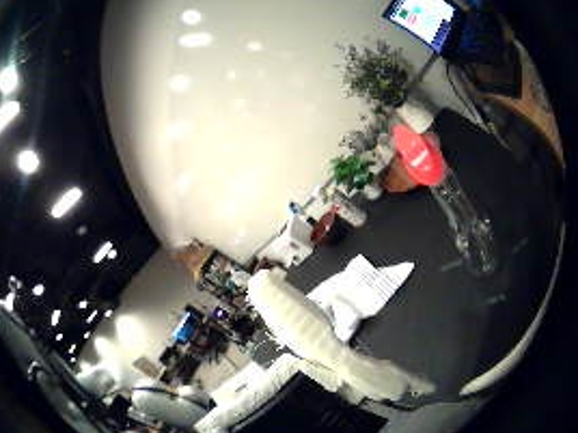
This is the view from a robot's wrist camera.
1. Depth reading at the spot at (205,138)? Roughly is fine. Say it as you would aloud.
One hundred three centimetres
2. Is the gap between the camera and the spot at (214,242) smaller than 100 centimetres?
No
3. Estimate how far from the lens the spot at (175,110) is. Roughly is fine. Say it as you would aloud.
Ninety-two centimetres
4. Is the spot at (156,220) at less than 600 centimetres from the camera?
Yes
